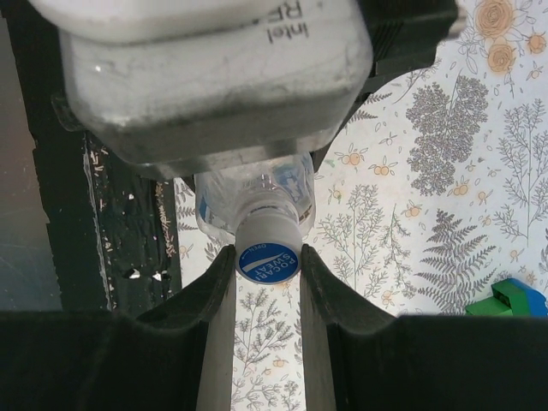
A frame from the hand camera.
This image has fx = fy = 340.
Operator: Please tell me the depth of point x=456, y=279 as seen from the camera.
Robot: 16.0 in
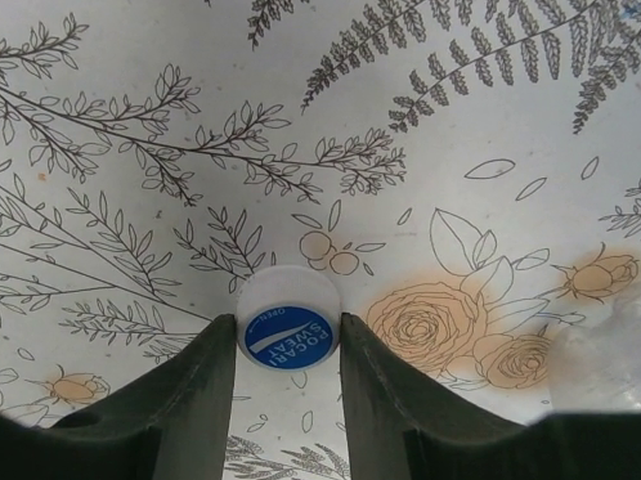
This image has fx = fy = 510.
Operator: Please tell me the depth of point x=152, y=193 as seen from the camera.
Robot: 5.1 in
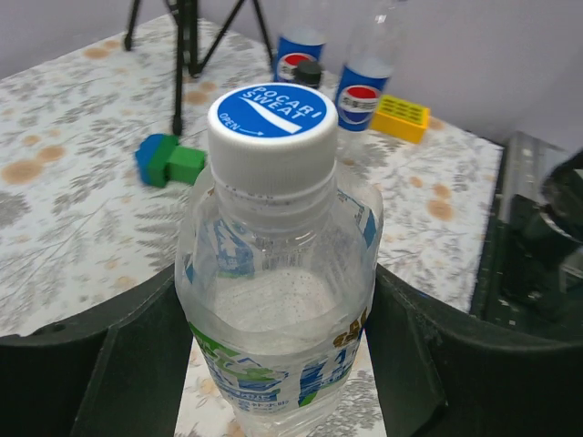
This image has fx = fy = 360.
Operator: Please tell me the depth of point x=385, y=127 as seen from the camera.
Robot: 22.9 in
